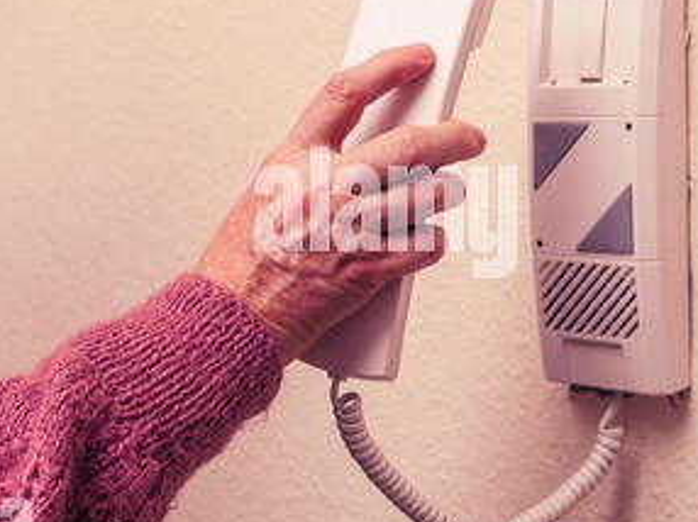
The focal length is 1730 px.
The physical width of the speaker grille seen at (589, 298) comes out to 5.0 centimetres.
